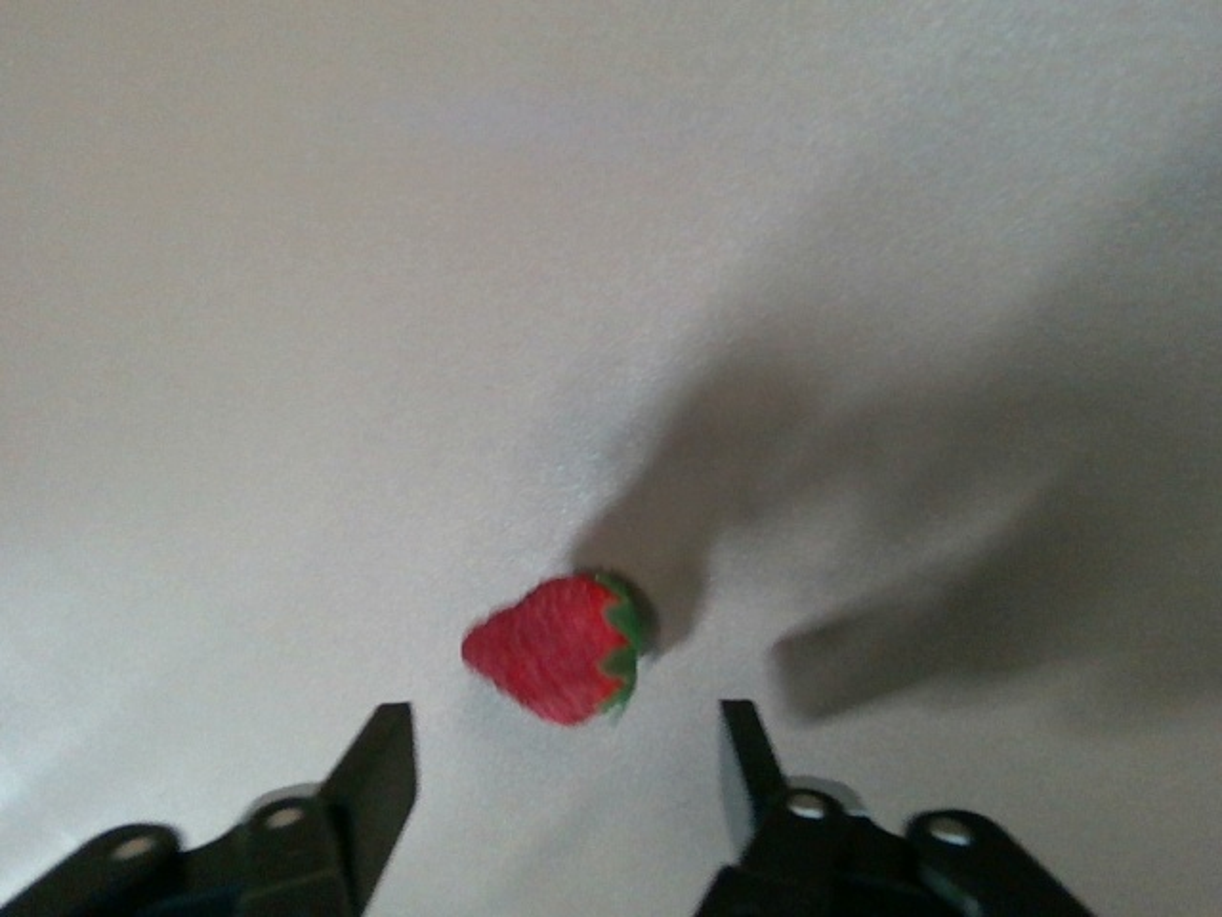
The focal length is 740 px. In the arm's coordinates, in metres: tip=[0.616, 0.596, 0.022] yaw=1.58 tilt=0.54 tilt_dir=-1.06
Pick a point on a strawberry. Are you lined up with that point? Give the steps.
Strawberry: at (562, 650)
Spot straight below the gripper: (569, 728)
Gap right in the picture: about -0.002 m
Gap up in the picture: about 0.019 m
Picture right, in the arm's axes = (cos(yaw), sin(yaw)) = (cos(1.58), sin(1.58)) = (-0.009, 1.000)
Picture up, in the arm's axes = (-sin(yaw), cos(yaw)) = (-1.000, -0.009)
Move = gap right * picture right + gap up * picture up = -0.002 * (-0.009, 1.000) + 0.019 * (-1.000, -0.009) = (-0.019, -0.002) m
Goal = tip + move = (0.616, 0.596) + (-0.019, -0.002) = (0.597, 0.594) m
Distance to move = sqrt((-0.019)^2 + (-0.002)^2) = 0.019 m
Lined up (within 0.02 m)? 0.019 < 0.02, so yes
